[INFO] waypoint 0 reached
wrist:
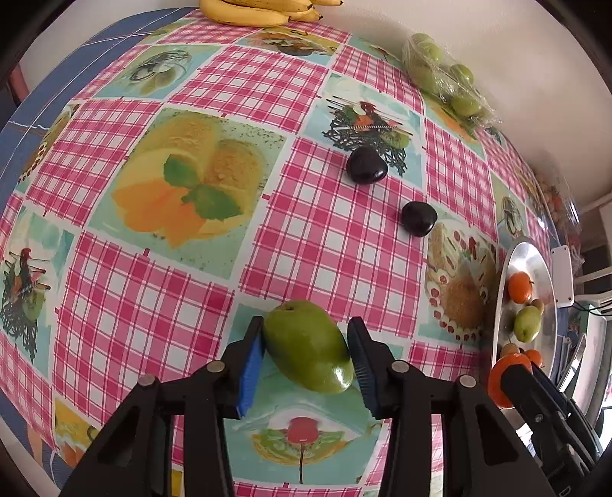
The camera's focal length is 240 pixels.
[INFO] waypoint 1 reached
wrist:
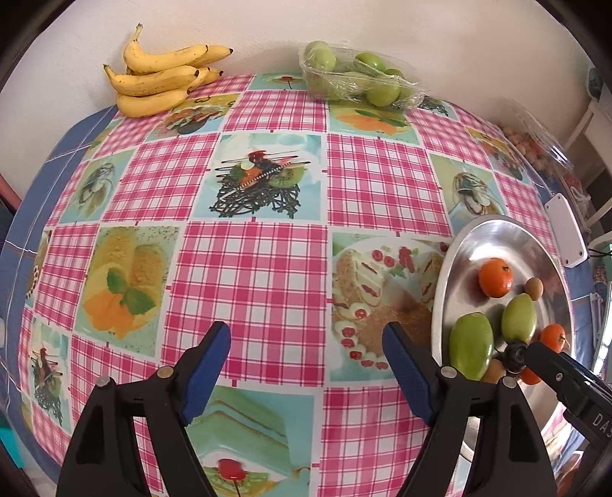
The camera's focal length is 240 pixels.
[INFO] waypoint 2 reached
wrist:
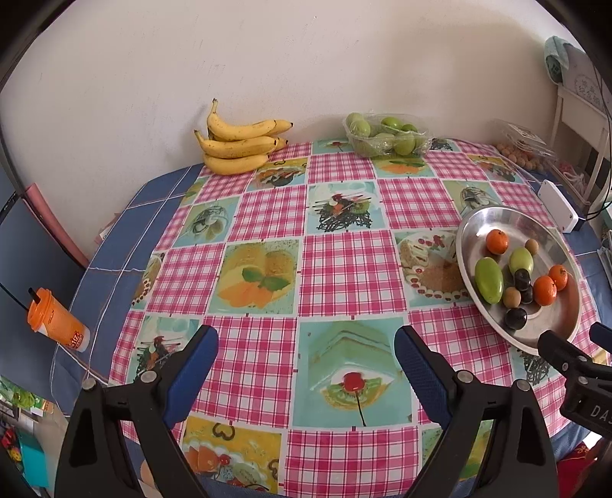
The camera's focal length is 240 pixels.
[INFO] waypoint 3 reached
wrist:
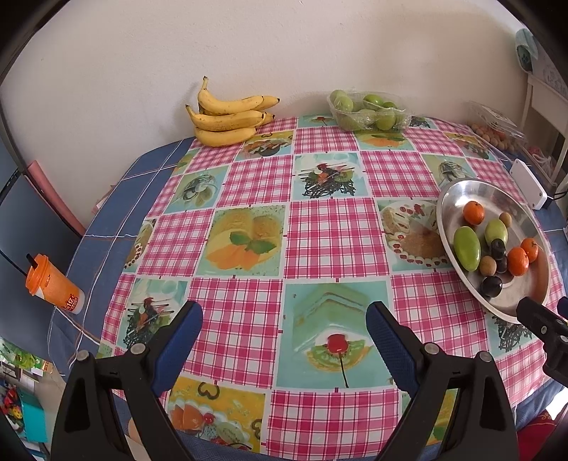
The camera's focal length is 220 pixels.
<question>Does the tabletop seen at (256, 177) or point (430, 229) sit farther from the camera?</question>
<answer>the tabletop seen at (256, 177)</answer>
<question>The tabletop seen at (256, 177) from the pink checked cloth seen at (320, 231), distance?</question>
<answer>approximately 16.5 centimetres</answer>
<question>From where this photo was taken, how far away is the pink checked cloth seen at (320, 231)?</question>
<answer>approximately 28.1 centimetres</answer>
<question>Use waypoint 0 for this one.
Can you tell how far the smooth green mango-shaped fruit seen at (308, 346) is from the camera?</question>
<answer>approximately 10.0 centimetres</answer>
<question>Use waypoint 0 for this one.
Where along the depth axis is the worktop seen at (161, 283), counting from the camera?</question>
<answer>approximately 11.8 centimetres</answer>
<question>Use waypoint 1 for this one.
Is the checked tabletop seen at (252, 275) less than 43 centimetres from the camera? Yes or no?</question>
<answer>yes</answer>
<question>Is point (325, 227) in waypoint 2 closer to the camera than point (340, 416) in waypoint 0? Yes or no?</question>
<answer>no</answer>
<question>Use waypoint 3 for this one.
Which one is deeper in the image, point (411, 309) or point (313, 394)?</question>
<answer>point (411, 309)</answer>
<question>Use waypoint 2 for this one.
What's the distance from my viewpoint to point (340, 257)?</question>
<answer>approximately 30.2 centimetres</answer>
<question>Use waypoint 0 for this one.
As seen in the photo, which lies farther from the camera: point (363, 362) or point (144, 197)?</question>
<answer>point (144, 197)</answer>
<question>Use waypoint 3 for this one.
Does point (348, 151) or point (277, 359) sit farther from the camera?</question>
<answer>point (348, 151)</answer>
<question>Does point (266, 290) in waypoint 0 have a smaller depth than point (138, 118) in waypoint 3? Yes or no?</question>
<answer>yes</answer>
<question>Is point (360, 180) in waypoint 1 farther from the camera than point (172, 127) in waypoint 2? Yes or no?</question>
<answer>no</answer>
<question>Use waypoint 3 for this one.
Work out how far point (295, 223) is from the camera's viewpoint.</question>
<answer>approximately 29.5 centimetres</answer>
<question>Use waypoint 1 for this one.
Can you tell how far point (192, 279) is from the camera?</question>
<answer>approximately 17.1 centimetres</answer>
